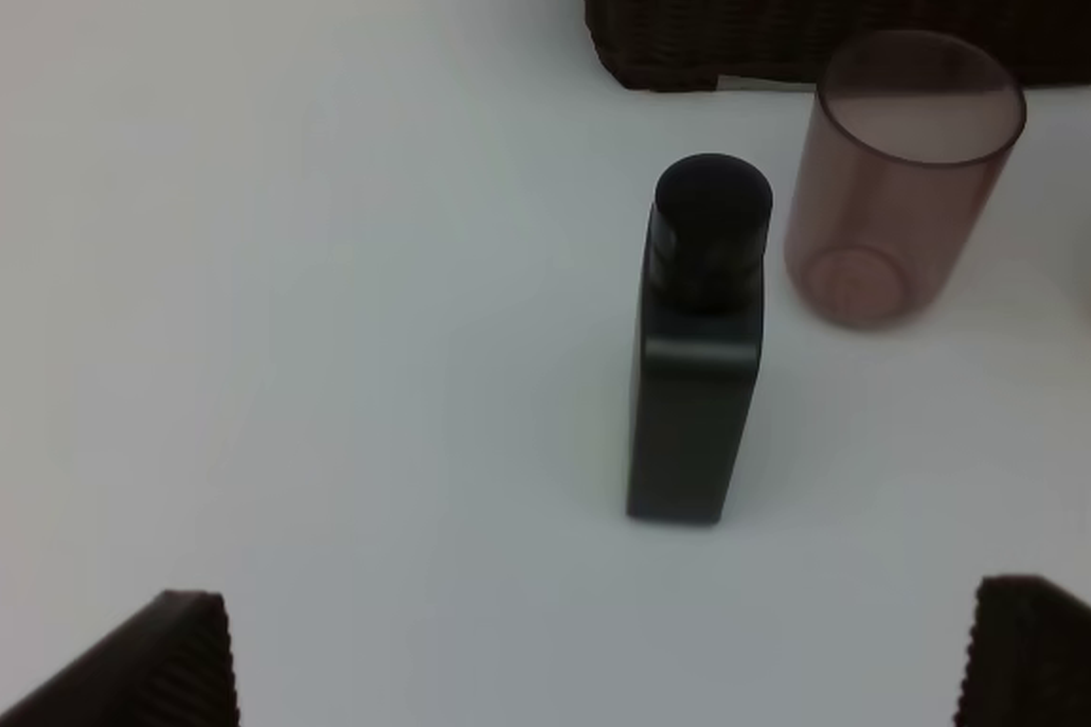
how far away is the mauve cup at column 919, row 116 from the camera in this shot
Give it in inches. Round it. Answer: around 16 in
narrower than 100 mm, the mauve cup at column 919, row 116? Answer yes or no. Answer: yes
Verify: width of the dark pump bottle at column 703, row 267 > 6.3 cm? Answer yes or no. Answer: no
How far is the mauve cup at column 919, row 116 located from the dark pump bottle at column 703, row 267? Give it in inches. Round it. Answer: around 6 in
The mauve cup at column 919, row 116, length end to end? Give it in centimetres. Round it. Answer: around 11 cm
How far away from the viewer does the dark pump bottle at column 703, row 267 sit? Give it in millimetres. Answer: around 301 mm
